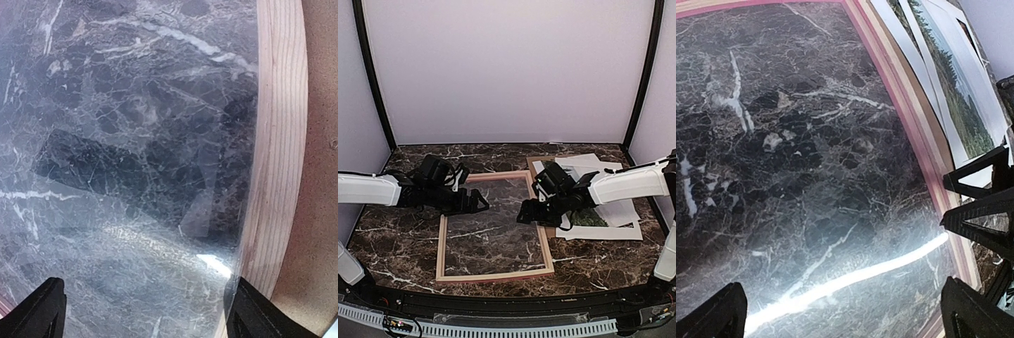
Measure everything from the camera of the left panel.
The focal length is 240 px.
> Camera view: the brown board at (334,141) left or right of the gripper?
right
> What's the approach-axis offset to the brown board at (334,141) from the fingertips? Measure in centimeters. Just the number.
1.7
